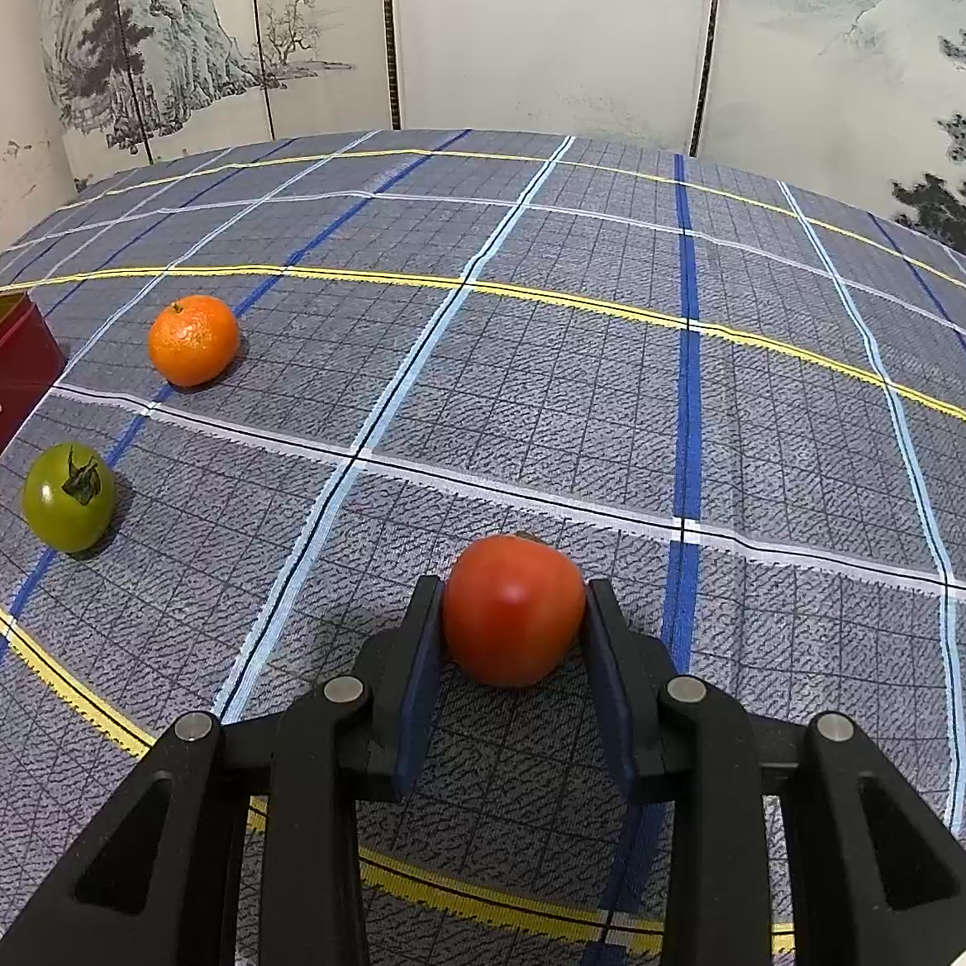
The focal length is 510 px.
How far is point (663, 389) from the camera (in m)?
0.180
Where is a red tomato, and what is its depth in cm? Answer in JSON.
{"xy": [513, 599], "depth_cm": 9.8}
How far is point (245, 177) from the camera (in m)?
0.370
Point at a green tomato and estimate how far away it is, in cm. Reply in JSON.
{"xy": [82, 517], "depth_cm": 11.8}
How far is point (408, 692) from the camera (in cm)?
7.6
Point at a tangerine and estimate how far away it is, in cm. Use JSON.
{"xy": [196, 330], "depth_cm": 16.4}
